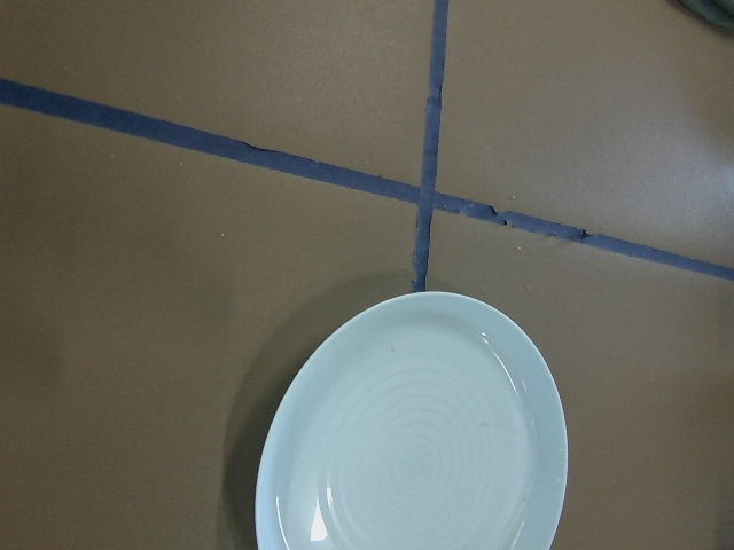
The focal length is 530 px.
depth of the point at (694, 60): 16.8 in
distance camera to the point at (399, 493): 11.0 in
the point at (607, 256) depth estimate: 14.5 in
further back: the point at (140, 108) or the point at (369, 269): the point at (369, 269)
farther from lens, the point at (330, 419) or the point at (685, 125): the point at (685, 125)
